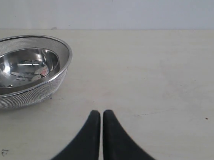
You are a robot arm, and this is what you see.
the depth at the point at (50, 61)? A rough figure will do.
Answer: Looks like 0.39 m.
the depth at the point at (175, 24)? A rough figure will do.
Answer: Looks like 0.63 m.
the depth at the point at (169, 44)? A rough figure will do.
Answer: Looks like 0.56 m.
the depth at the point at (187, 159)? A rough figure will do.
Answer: Looks like 0.26 m.
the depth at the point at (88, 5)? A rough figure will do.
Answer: Looks like 0.62 m.
